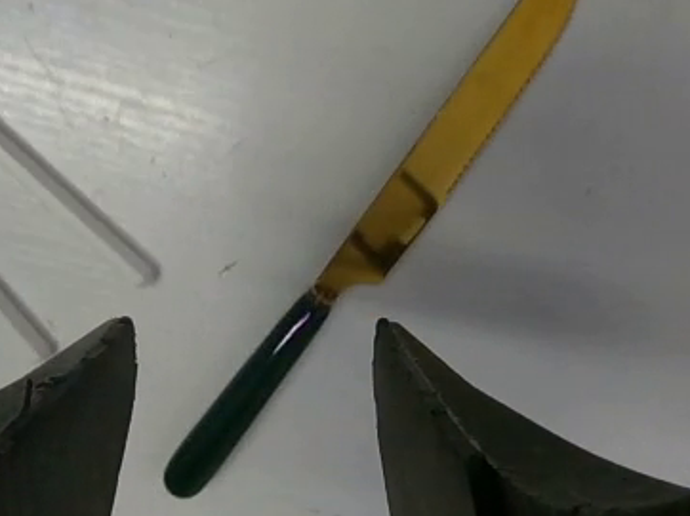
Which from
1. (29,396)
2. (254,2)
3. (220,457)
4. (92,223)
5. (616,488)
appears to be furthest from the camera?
(220,457)

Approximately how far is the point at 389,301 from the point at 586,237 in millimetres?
56

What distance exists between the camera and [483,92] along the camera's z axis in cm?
19.1

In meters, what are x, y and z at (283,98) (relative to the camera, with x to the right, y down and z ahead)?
(-0.017, -0.042, 0.196)

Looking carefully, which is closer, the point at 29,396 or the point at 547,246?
the point at 29,396

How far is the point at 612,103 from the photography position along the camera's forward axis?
196 millimetres

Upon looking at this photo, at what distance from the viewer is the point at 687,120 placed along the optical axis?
19.7 cm

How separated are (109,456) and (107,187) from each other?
0.328ft

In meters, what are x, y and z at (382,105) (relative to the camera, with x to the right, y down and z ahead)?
(0.009, -0.040, 0.196)

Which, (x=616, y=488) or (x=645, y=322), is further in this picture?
(x=645, y=322)

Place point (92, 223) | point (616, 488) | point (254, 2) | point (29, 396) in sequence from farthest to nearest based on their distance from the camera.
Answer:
point (92, 223) → point (254, 2) → point (29, 396) → point (616, 488)

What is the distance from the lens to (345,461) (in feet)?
0.777

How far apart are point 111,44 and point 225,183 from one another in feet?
0.155

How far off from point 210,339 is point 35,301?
0.178ft

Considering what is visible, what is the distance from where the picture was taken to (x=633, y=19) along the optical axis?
0.618 ft

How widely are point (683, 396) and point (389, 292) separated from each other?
9.1 centimetres

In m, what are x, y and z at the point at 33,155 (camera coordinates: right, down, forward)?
(-0.087, -0.029, 0.202)

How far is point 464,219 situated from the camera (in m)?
0.207

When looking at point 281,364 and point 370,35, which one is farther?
point 281,364

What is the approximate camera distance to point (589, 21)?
7.43 inches

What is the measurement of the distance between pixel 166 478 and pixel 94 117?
11.4cm

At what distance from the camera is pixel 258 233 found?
8.24 inches

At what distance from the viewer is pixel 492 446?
0.086 m
